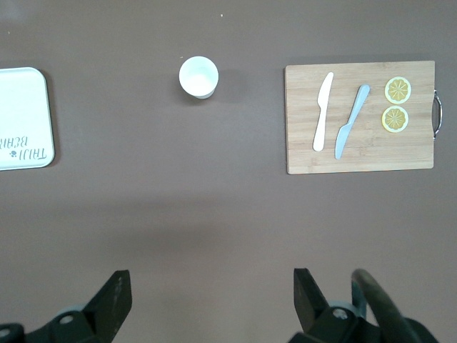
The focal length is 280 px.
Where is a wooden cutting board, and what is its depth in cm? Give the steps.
Position in the image: (359, 116)
Endpoints: (361, 63), (365, 171)
Size in pixels = √((365 - 361)² + (171 - 63)²) = 108 px
True size ≈ 24.0 cm
Depth = focal length × true size / size in pixels = 280 × 24.0 / 108 = 62.2 cm
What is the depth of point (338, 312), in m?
0.103
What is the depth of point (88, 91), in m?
0.617
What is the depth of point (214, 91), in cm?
61.7
